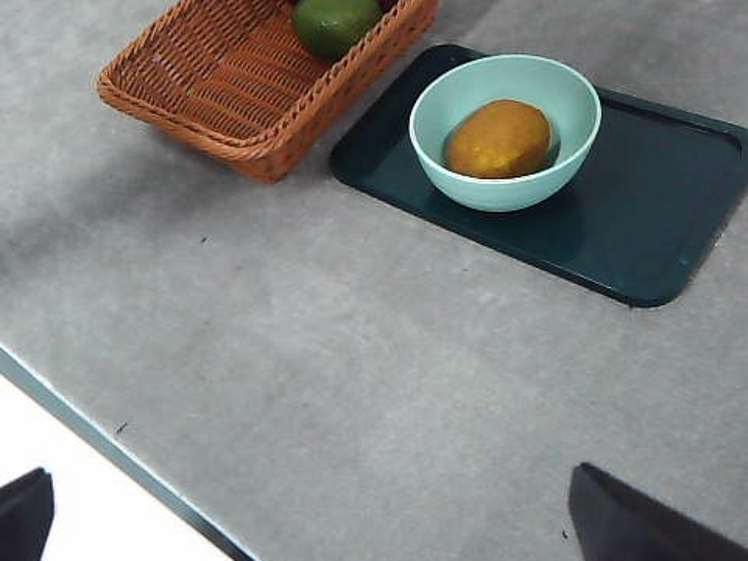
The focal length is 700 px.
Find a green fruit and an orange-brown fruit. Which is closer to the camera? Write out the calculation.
Green fruit: at (335, 17), depth ≈ 55.2 cm
Orange-brown fruit: at (497, 137), depth ≈ 45.8 cm
Compare the depths: 45.8 < 55.2
Answer: orange-brown fruit
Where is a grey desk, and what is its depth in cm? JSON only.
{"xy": [315, 352], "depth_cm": 45.6}
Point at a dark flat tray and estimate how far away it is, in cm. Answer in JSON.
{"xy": [650, 212], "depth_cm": 45.9}
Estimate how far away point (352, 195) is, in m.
0.525
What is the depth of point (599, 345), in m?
0.419
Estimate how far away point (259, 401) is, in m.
0.445
